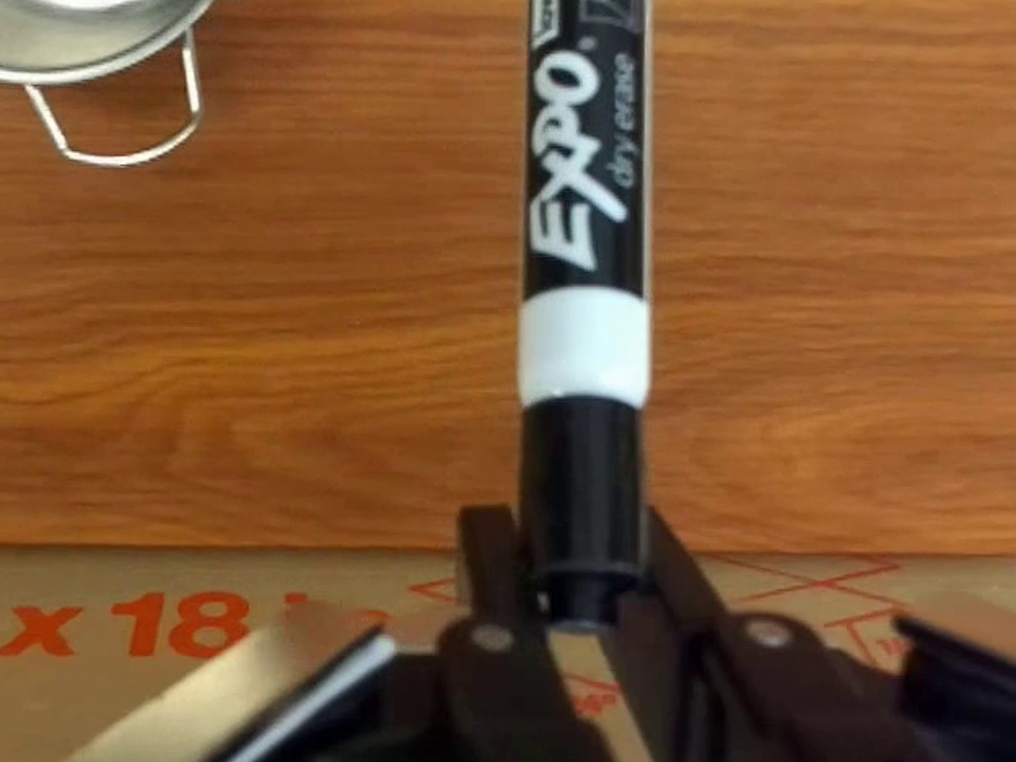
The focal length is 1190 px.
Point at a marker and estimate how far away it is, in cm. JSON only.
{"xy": [573, 201], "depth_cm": 16.4}
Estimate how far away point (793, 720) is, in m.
0.108
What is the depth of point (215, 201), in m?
0.323
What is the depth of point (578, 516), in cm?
15.5
